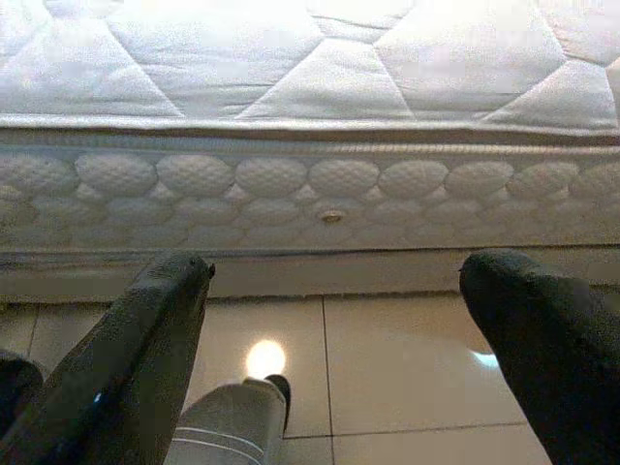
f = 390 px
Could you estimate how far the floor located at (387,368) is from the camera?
Roughly 0.686 m.
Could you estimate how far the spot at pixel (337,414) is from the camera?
Roughly 0.664 m.
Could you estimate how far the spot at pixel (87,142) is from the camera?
Roughly 0.316 m.
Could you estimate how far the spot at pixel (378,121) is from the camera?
Roughly 0.322 m.
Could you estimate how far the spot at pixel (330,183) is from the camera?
Roughly 0.389 m.
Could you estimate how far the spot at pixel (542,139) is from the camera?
Roughly 0.355 m.
